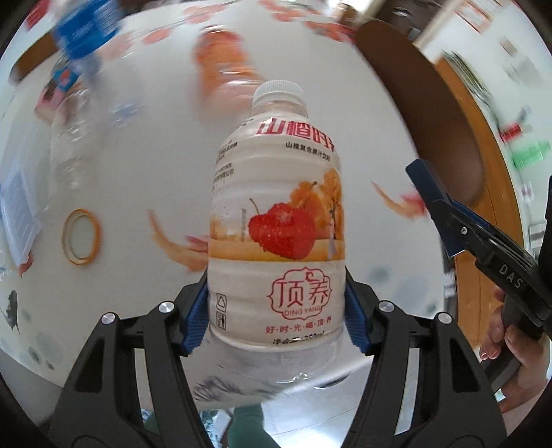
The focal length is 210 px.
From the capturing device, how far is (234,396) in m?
0.15

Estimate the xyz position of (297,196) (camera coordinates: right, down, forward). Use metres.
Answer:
(0.008, -0.007, 0.078)

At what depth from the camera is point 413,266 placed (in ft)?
0.72

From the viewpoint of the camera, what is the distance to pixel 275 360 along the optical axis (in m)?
0.07

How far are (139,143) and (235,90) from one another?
0.12 metres

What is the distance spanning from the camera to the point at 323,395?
165mm

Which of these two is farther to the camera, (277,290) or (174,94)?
(174,94)

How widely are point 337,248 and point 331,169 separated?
3.4 cm

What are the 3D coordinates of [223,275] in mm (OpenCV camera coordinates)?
(-22, 24, 82)

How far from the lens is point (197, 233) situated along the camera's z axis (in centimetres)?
17.6

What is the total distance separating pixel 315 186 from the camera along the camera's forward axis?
82 mm

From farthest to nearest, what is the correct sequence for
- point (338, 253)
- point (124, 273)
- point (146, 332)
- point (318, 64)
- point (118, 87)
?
point (318, 64) → point (118, 87) → point (124, 273) → point (338, 253) → point (146, 332)

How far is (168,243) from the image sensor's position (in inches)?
6.61

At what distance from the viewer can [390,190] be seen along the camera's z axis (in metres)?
0.23

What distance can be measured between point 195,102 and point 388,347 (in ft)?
0.85

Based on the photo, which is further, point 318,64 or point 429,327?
point 318,64

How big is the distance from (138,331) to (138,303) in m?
0.11

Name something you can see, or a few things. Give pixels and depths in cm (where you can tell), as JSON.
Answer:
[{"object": "rubber band", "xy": [81, 236]}, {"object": "white table", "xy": [145, 165], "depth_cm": 17.6}, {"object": "hawthorn drink bottle", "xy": [276, 220], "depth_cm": 7.7}]
